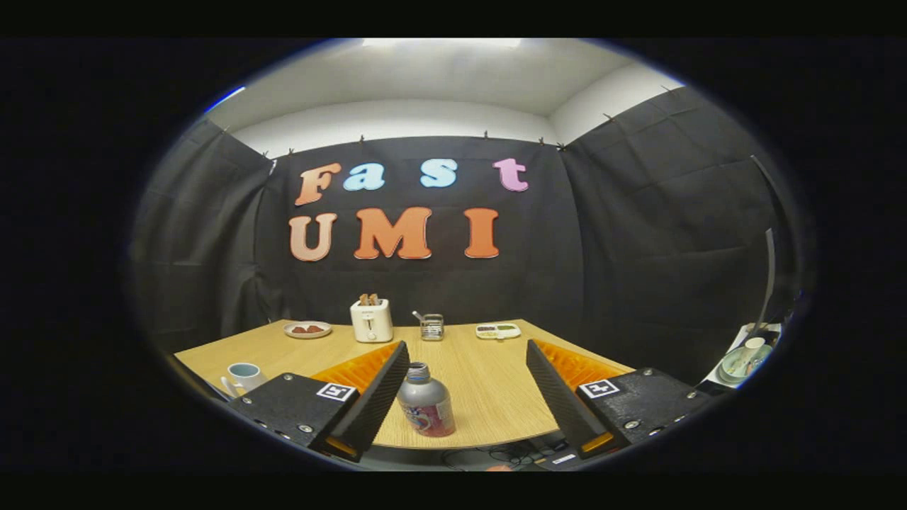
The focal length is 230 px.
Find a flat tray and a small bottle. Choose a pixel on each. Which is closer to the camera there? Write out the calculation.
Flat tray: pixel (497, 331), depth ≈ 101.0 cm
Small bottle: pixel (426, 404), depth ≈ 26.1 cm
Depths: 26.1 < 101.0
Closer: small bottle
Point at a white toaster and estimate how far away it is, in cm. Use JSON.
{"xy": [372, 319], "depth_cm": 80.9}
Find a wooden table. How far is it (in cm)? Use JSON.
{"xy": [488, 397], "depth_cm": 45.6}
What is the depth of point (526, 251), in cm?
122.0
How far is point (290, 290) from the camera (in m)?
1.01
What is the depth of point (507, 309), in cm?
117.5
